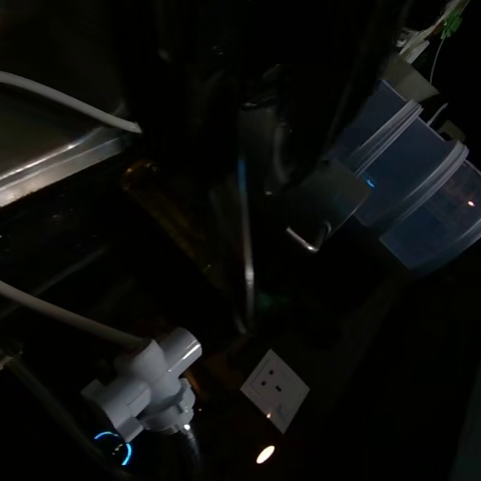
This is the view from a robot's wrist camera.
Operator: From this photo, how wide is the wall socket?
Robot: about 3.2 inches
Operator: depth from camera for the wall socket
Robot: about 22.1 inches
